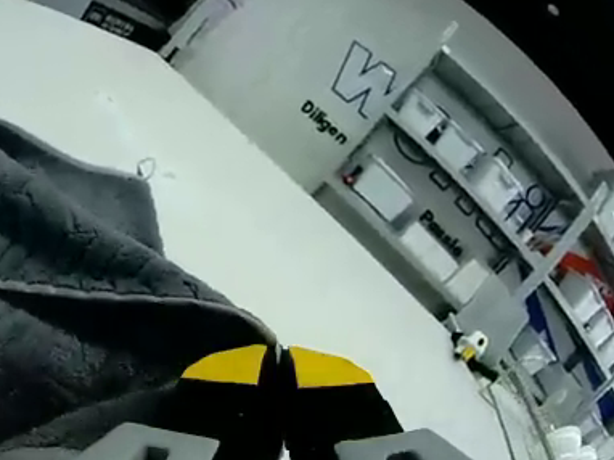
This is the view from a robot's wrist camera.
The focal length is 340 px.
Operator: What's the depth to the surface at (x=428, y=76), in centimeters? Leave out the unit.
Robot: 231.0
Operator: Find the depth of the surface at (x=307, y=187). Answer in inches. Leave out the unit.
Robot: 106.6
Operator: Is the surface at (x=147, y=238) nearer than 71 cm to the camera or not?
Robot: yes
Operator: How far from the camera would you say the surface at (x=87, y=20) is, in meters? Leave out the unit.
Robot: 1.626
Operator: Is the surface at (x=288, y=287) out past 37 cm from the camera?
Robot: yes
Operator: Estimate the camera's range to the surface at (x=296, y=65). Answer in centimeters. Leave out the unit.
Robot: 250.1
